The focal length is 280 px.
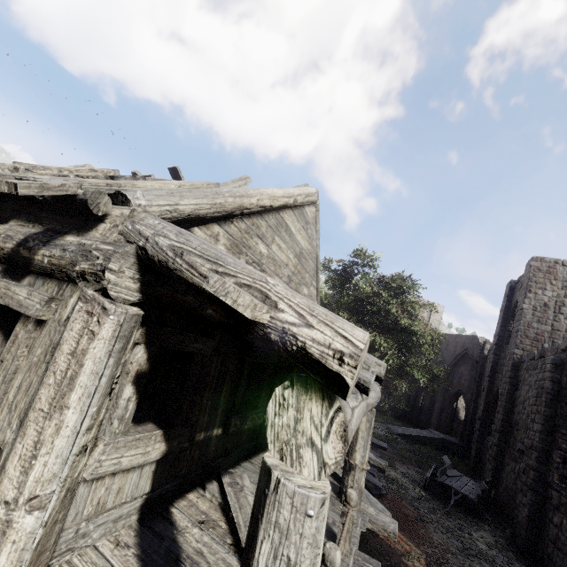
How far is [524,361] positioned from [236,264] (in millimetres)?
18561

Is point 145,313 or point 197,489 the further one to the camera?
point 197,489

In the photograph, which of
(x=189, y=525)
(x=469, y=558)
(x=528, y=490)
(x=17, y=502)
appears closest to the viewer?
(x=17, y=502)

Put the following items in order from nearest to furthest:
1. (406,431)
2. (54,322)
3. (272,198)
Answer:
1. (54,322)
2. (272,198)
3. (406,431)

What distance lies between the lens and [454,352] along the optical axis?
1091 inches

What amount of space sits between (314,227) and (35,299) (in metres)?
6.07

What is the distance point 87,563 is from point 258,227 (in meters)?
4.61

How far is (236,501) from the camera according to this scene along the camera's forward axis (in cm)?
388

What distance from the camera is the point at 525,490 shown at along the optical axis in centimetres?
1054

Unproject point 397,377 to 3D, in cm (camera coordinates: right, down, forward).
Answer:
(726, 602, 1808)

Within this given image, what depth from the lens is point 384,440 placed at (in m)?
19.2

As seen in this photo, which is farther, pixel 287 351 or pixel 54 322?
pixel 54 322

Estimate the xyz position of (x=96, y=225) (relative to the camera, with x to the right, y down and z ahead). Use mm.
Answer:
(-1869, -579, 2828)

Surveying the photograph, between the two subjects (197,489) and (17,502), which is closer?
(17,502)

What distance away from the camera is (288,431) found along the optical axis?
180 centimetres

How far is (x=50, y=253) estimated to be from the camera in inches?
108

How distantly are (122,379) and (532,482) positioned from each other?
46.8ft

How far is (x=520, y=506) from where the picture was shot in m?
10.7

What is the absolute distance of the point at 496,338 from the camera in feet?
66.4

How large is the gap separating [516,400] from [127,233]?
63.3 ft

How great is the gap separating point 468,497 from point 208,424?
43.6 feet

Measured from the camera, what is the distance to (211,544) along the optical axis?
3.26 metres

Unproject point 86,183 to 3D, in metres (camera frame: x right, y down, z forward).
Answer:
(-1.83, -0.93, 2.63)
